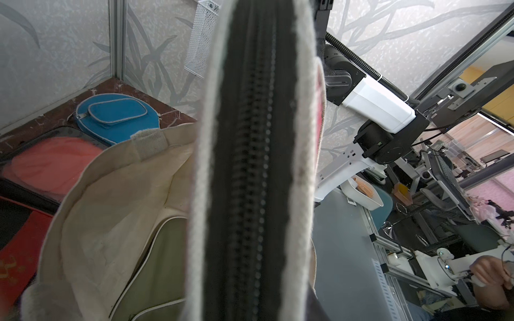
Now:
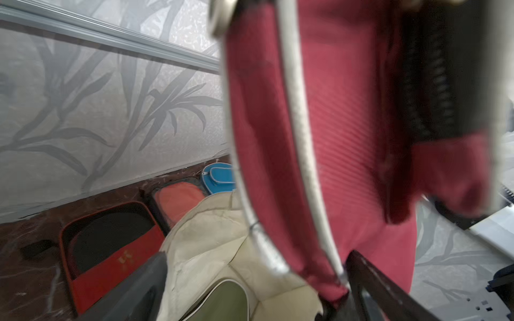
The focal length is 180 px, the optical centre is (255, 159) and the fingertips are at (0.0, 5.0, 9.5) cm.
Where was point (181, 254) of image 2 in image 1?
[92, 235]
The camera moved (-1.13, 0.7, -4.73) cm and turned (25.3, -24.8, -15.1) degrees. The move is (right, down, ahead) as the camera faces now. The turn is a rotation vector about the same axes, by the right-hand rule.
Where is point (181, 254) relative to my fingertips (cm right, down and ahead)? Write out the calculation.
Match in image 1: (92, 235)
Lens distortion: small, but non-square pixels can throw off triangulation
Depth by eye: about 29.4 cm
Right of the camera: about -12.2 cm
Down from the camera: about 14.5 cm
From the fingertips = (right, down, depth) - fingertips = (-12.2, 14.5, 29.4) - (0.0, 5.0, 9.5) = (-12.2, 9.5, 19.9) cm
Is that point where the fingertips would close? no
